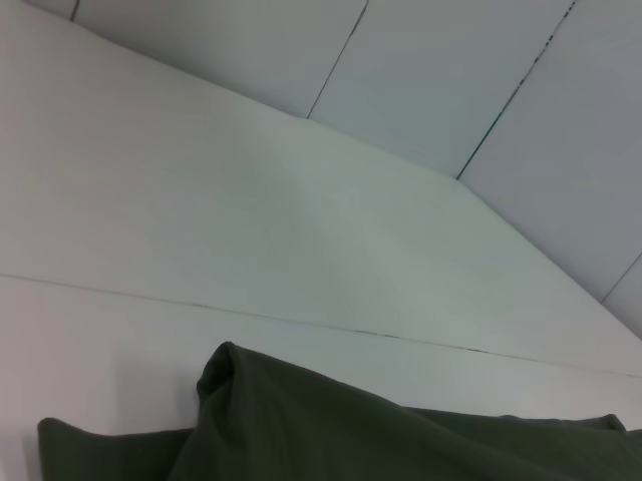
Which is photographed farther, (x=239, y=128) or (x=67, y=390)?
(x=239, y=128)

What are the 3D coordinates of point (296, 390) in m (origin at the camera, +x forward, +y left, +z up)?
(0.377, 0.011, -0.089)

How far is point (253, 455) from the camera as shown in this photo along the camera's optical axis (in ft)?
1.024

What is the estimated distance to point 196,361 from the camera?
0.354 metres

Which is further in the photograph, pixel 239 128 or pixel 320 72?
pixel 320 72

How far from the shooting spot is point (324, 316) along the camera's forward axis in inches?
18.77

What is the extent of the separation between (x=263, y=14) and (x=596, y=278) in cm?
68.5

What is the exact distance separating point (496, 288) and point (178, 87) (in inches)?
19.24

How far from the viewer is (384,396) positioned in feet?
1.383

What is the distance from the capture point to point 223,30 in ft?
2.956

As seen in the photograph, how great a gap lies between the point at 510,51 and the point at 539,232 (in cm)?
34.0

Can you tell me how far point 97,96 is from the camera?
639 mm

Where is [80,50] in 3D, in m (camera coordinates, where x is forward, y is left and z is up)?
(0.744, 0.281, 0.235)

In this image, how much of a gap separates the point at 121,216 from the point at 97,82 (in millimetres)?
289

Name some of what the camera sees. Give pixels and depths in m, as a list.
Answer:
- wall panels (483, 70): 1.139 m

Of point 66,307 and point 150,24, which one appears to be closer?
point 66,307

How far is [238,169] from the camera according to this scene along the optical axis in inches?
26.13

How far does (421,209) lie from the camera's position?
2.984 ft
